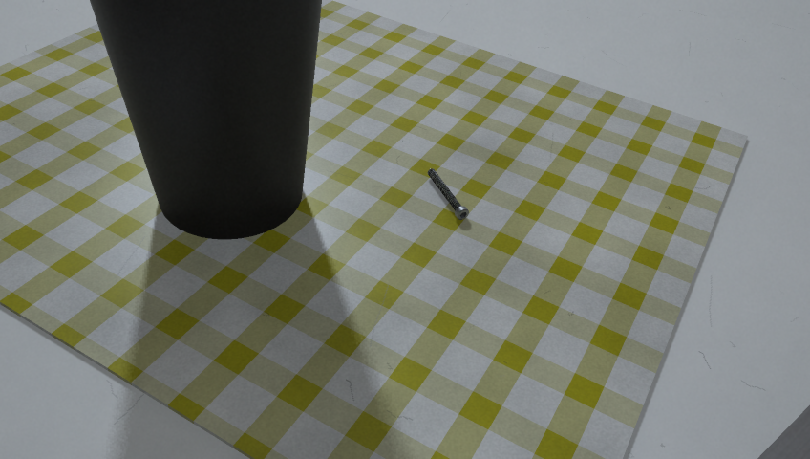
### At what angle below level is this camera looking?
41 deg

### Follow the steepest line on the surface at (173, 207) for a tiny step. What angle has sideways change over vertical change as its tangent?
6 deg

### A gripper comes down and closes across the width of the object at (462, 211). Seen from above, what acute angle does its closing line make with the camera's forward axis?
66 deg

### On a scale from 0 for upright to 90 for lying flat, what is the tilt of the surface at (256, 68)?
6 deg

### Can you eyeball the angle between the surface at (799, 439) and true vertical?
90 deg

